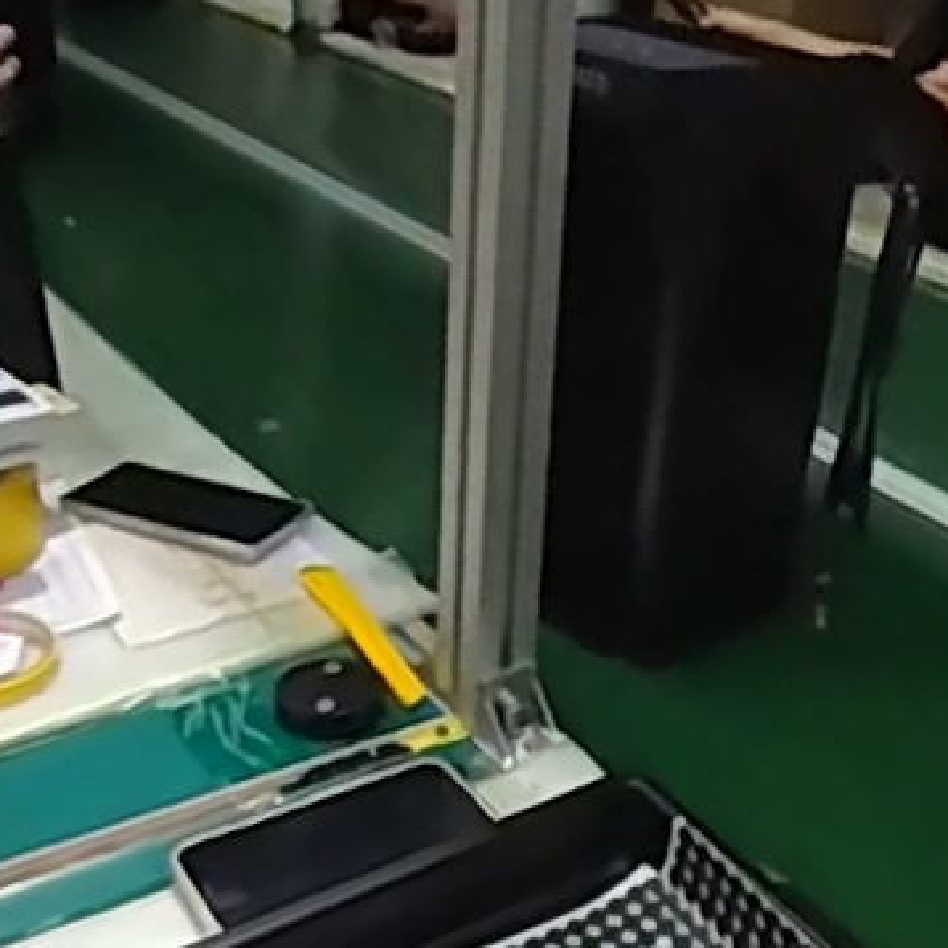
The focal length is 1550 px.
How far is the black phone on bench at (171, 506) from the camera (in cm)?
105.1
